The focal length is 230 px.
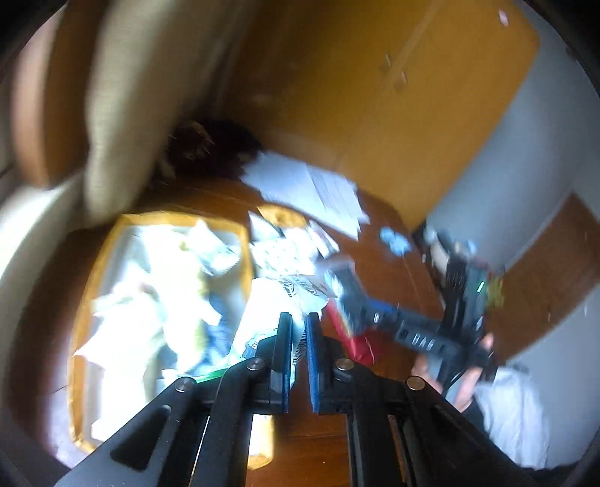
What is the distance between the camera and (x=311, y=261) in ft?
1.19

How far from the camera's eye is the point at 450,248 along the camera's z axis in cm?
113.5

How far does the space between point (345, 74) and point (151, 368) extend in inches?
28.17

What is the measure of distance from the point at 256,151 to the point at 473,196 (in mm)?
1744

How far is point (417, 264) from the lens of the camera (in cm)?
58.1

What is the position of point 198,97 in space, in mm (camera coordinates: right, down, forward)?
(-197, -326, 352)

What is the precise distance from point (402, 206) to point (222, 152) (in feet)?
2.14

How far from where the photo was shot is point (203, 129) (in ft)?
1.39

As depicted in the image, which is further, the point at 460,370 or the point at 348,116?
the point at 348,116

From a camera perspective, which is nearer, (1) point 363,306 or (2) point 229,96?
(1) point 363,306

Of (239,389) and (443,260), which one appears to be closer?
(239,389)

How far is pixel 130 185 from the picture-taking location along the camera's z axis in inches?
9.53

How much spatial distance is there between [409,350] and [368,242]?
268 mm

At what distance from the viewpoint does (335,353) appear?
3.50 inches

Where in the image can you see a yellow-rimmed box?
(84,300)

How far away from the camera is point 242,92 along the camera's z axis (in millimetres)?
495

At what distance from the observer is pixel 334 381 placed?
72mm

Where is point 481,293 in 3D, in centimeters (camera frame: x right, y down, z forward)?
(19.3, 3.6, 18.0)
